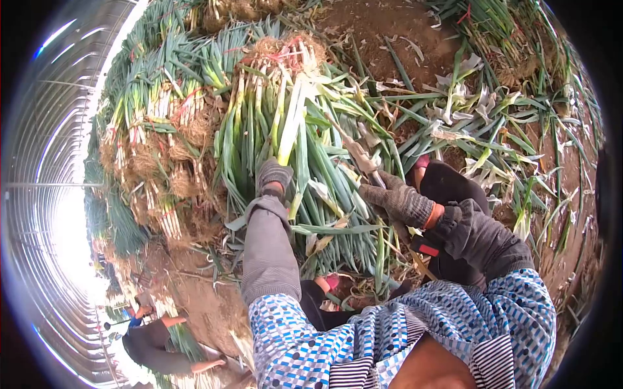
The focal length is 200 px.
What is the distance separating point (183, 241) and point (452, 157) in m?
1.503

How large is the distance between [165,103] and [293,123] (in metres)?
0.762

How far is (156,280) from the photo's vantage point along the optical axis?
146.1 cm

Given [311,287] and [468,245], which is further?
[311,287]

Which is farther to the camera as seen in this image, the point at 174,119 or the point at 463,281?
the point at 174,119

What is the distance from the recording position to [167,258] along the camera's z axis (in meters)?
1.379

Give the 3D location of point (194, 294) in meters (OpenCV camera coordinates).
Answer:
(-0.924, 0.812, 1.260)

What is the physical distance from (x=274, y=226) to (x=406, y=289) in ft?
1.298

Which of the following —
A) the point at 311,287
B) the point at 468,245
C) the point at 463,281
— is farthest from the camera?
the point at 311,287

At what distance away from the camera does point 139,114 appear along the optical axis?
0.695 metres

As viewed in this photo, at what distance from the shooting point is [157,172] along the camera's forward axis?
33.81 inches

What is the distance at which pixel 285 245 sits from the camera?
1.243ft

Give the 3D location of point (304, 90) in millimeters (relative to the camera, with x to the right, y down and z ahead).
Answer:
(-13, -313, 549)

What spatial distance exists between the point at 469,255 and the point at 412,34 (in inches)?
39.74

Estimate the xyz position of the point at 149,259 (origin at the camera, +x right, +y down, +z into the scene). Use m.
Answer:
(-1.693, 0.705, 1.531)

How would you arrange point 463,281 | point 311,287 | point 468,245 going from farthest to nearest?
1. point 311,287
2. point 463,281
3. point 468,245

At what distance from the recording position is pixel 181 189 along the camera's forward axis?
86.8cm

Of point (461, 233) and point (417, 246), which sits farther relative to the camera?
point (417, 246)

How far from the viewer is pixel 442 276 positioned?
0.361 metres

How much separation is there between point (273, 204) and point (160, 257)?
71.00 inches

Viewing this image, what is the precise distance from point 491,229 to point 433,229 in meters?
0.112

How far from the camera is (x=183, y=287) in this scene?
131.2 cm

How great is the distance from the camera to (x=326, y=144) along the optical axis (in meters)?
0.613
